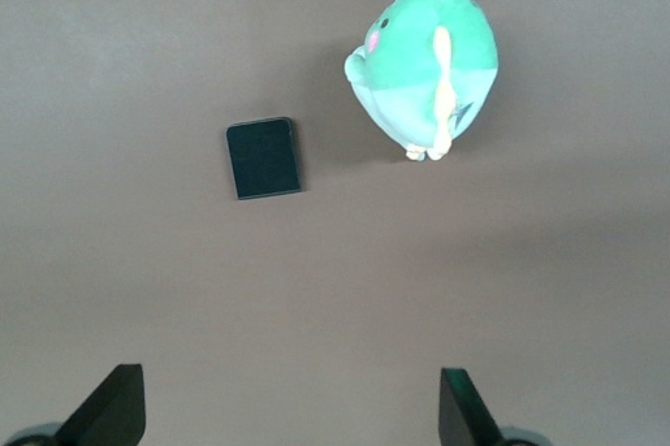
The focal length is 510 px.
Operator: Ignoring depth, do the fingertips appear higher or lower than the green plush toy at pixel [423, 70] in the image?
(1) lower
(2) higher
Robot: 1
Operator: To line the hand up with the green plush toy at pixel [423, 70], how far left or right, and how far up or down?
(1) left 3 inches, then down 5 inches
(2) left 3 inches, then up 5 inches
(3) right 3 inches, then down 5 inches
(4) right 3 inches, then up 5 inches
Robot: 4
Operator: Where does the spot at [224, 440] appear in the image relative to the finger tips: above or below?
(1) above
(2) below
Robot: 2
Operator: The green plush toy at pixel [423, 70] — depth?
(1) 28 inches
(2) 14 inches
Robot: 2
